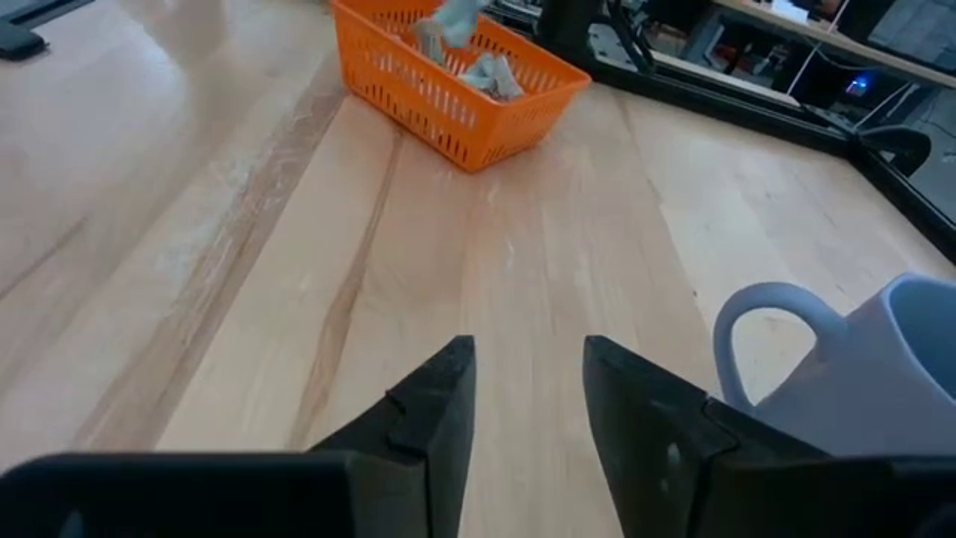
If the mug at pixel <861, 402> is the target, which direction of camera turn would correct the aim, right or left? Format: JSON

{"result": "right"}

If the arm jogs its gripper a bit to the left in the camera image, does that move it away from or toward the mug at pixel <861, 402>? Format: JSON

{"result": "away from"}

